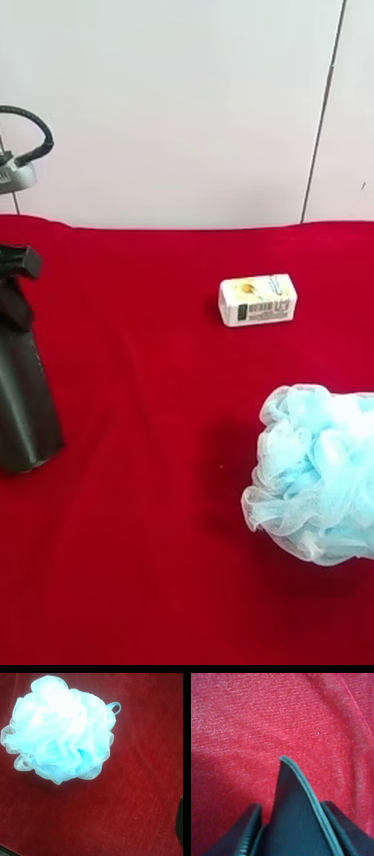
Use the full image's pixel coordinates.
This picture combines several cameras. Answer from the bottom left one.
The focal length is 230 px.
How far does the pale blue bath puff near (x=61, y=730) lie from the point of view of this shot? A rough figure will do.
Close to 27 cm.
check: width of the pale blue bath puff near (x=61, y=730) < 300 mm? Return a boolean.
True
